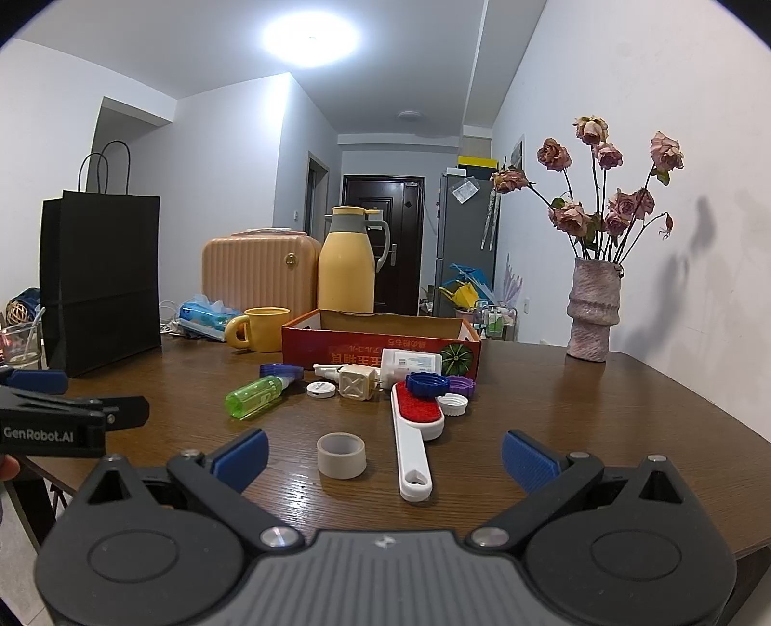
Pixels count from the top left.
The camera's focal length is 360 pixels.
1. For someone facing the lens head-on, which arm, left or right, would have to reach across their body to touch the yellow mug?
Left.
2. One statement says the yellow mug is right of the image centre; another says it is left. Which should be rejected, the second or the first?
The first.
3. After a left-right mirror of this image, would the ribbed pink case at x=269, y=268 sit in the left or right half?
Right.
